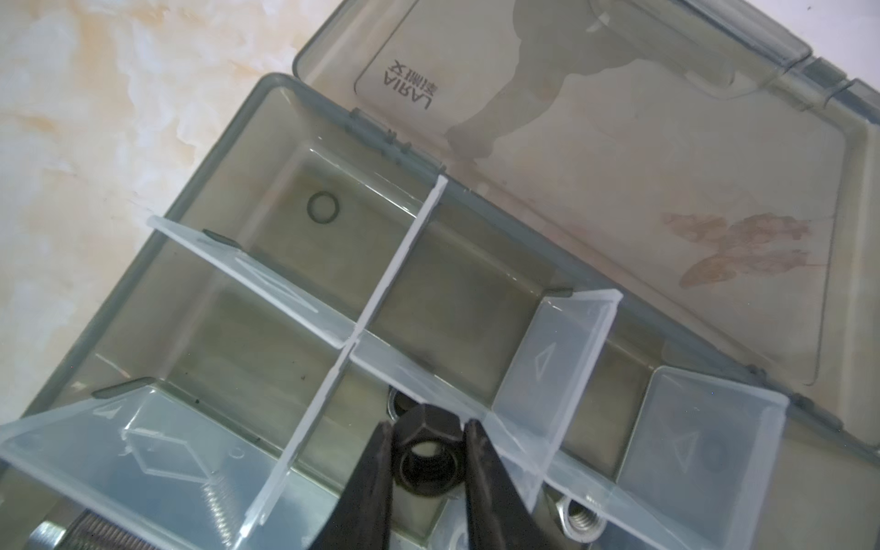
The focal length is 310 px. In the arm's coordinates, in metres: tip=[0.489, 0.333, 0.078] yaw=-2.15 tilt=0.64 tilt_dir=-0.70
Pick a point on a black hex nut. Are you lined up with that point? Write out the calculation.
Black hex nut: at (425, 459)
Spot straight below the gripper: (425, 438)
Error right in the image: about -0.001 m
Error up in the image: about -0.003 m
Image right, in the arm's axes = (cos(yaw), sin(yaw)) = (cos(-2.15), sin(-2.15)) = (-0.547, -0.837)
Image up, in the arm's axes = (-sin(yaw), cos(yaw)) = (0.837, -0.547)
Move = error right * image right + error up * image up = -0.001 * (-0.547, -0.837) + (-0.003) * (0.837, -0.547) = (-0.002, 0.002) m
Goal = tip + move = (0.489, 0.333) + (-0.002, 0.002) = (0.487, 0.335) m
Distance to move = sqrt((-0.002)^2 + 0.002^2) = 0.003 m
Lined up (within 0.02 m)? 0.003 < 0.02, so yes
